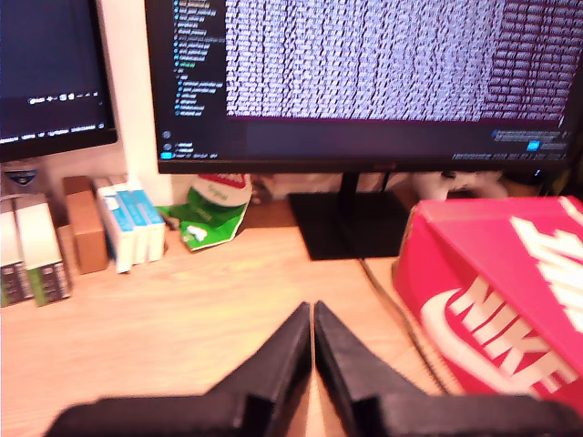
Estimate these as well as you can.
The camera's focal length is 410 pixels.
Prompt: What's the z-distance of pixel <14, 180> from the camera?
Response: 54 cm.

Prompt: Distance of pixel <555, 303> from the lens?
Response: Depth: 33 cm.

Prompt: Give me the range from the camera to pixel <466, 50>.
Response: About 48 cm.

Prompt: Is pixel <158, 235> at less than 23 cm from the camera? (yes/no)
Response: no

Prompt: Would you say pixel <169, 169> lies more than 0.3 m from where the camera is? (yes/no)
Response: yes

